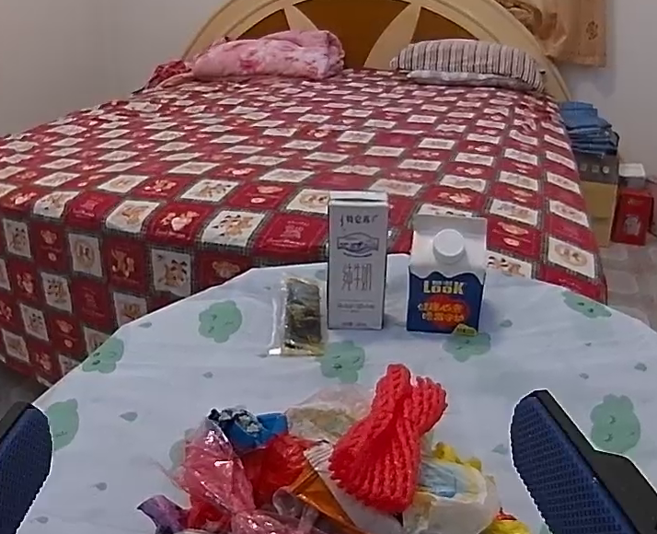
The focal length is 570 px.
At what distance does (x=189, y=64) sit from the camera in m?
2.48

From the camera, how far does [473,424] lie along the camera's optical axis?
434mm

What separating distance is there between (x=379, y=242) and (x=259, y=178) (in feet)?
1.66

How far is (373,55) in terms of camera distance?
2.62m

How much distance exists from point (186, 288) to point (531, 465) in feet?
2.71

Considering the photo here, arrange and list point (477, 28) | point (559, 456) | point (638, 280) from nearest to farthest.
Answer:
point (559, 456) < point (638, 280) < point (477, 28)

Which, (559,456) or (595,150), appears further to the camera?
(595,150)

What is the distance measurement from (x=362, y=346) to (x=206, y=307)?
16.9 cm

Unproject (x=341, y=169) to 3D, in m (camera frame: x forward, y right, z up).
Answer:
(1.055, 0.026, 0.181)

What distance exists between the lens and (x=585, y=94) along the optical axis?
2.39m

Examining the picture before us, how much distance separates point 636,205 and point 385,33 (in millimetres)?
1409

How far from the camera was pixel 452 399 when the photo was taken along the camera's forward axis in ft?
1.52

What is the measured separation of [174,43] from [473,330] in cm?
290.6

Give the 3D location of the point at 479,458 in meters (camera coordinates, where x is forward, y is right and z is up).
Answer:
(0.397, 0.114, -0.142)

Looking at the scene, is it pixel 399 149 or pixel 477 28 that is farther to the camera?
pixel 477 28

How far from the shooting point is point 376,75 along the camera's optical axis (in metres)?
2.50

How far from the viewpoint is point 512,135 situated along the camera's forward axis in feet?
4.58

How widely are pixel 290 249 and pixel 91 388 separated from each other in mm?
384

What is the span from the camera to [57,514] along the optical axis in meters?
0.33

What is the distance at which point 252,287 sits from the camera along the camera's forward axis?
627mm

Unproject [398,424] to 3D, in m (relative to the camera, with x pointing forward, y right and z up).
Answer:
(0.310, 0.040, -0.088)

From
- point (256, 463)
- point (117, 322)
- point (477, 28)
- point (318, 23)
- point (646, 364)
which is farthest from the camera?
point (318, 23)

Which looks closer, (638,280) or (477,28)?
(638,280)
